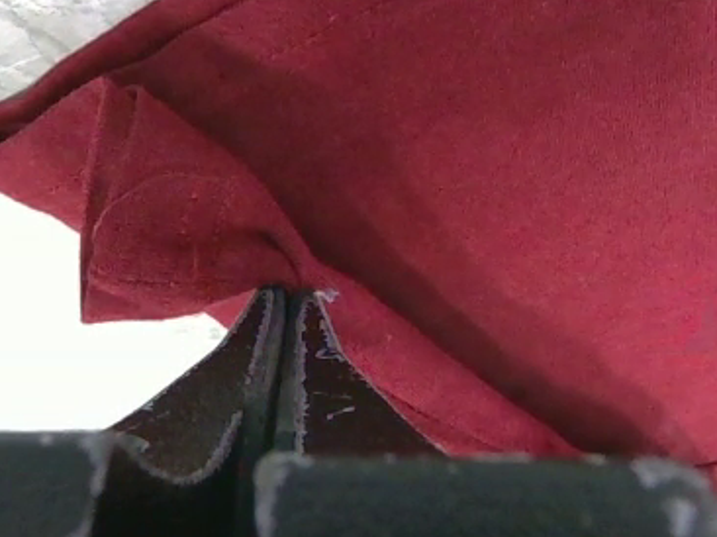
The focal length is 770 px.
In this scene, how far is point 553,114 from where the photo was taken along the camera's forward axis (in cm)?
16.9

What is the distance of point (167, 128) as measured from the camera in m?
0.150

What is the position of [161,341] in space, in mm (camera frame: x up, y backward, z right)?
(-24, -251, -65)

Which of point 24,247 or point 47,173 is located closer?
point 47,173

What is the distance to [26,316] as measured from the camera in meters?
0.234

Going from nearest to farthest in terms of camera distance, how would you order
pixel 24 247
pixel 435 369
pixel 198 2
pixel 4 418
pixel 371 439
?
pixel 371 439 → pixel 198 2 → pixel 24 247 → pixel 435 369 → pixel 4 418

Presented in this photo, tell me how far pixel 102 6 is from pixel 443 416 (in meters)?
0.163

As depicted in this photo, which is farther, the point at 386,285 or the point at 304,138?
the point at 386,285

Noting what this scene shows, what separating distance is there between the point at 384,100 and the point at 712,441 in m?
0.259

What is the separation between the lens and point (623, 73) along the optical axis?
16.1cm

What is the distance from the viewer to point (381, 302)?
8.55 inches

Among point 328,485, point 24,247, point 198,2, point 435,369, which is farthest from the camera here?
point 435,369

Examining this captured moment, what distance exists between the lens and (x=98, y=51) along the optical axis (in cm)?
14.7

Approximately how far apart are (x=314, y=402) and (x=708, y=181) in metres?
0.143

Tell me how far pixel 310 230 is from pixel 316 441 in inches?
4.85

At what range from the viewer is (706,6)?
0.486 ft

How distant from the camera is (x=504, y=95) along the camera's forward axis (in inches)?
6.44

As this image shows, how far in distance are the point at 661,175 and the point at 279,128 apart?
0.094 m

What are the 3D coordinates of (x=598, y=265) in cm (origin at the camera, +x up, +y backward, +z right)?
(0.1, -22.1, 6.8)

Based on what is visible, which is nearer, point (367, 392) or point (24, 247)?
point (367, 392)

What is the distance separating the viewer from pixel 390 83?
159 mm

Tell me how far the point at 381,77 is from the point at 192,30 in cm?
4.0

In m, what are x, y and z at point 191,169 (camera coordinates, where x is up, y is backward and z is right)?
(0.020, -0.151, -0.033)
